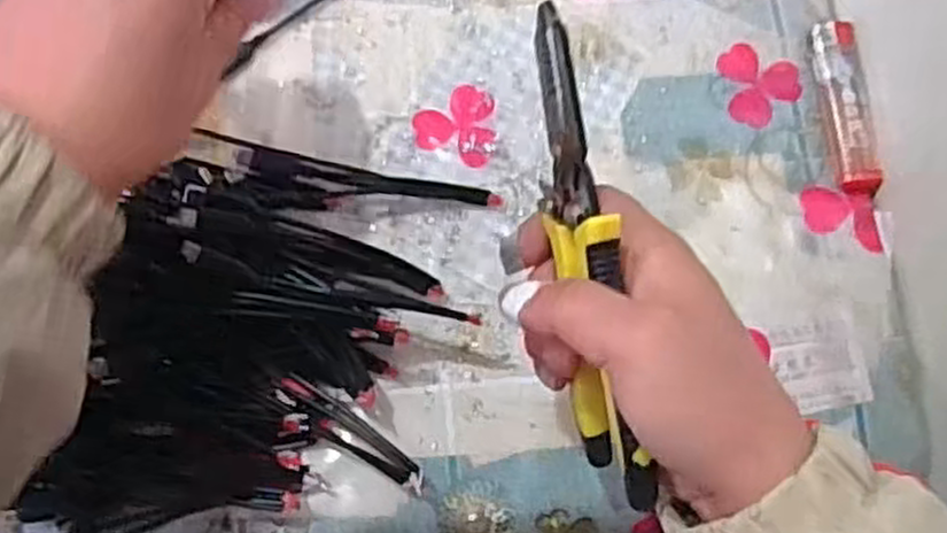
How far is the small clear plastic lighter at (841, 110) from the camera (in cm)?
44.8
